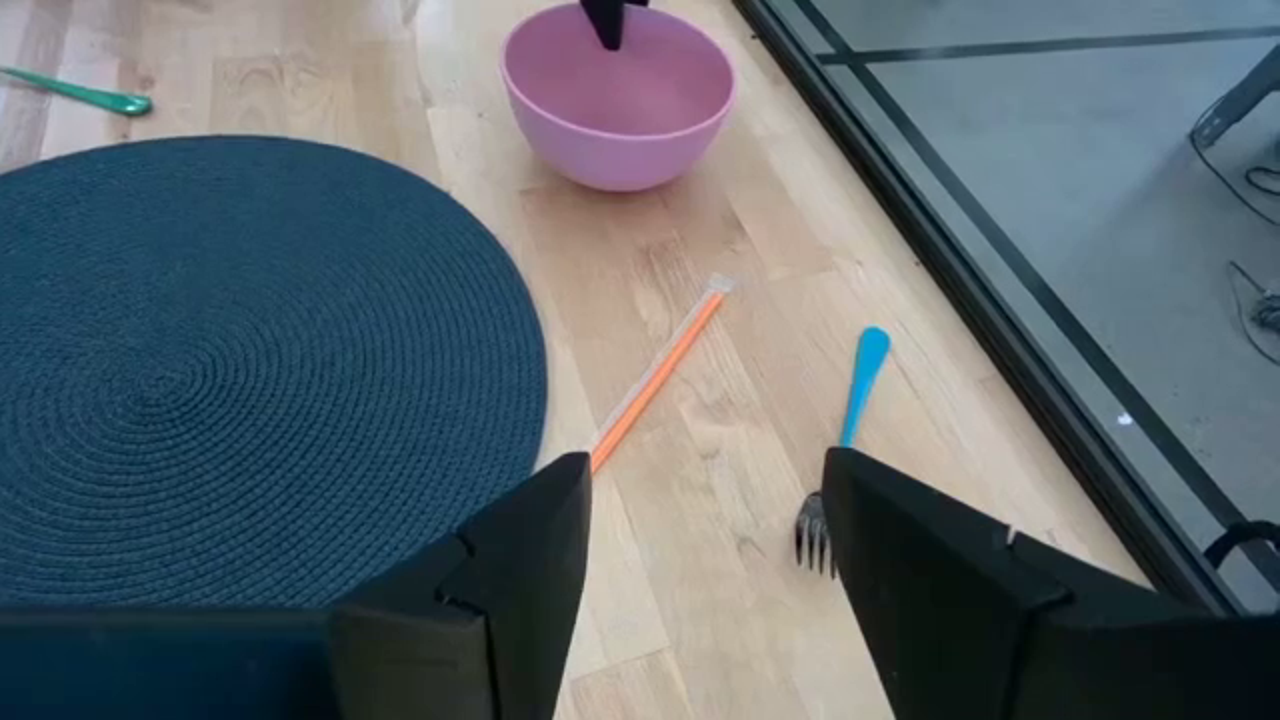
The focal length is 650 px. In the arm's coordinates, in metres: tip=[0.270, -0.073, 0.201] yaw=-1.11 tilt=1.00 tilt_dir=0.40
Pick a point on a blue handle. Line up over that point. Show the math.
Blue handle: pixel (873, 343)
Going straight down, the gripper lands at: (620, 695)
Error right in the picture ≈ 0.152 m
Error up in the picture ≈ 0.198 m
Picture right, in the arm's axes = (cos(yaw), sin(yaw)) = (cos(-1.11), sin(-1.11)) = (0.445, -0.896)
Picture up, in the arm's axes = (-sin(yaw), cos(yaw)) = (0.896, 0.445)
Move = error right × picture right + error up × picture up = 0.152 × (0.445, -0.896) + 0.198 × (0.896, 0.445) = (0.245, -0.048) m
Target = tip + move = (0.270, -0.073) + (0.245, -0.048) = (0.515, -0.121) m
Length of the move = √(0.245² + (-0.048)²) = 0.250 m
Lined up already (within 0.02 m)? 0.250 ≥ 0.02, so no
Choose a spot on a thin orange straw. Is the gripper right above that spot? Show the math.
Thin orange straw: pixel (607, 447)
Going straight down, the gripper lands at: (620, 695)
Error right in the picture ≈ -0.010 m
Error up in the picture ≈ 0.118 m
Picture right, in the arm's axes = (cos(yaw), sin(yaw)) = (cos(-1.11), sin(-1.11)) = (0.445, -0.896)
Picture up, in the arm's axes = (-sin(yaw), cos(yaw)) = (0.896, 0.445)
Move = error right × picture right + error up × picture up = -0.010 × (0.445, -0.896) + 0.118 × (0.896, 0.445) = (0.101, 0.061) m
Target = tip + move = (0.270, -0.073) + (0.101, 0.061) = (0.371, -0.012) m
Length of the move = √(0.101² + 0.061²) = 0.118 m
Lined up (within 0.02 m)? 0.118 ≥ 0.02, so no
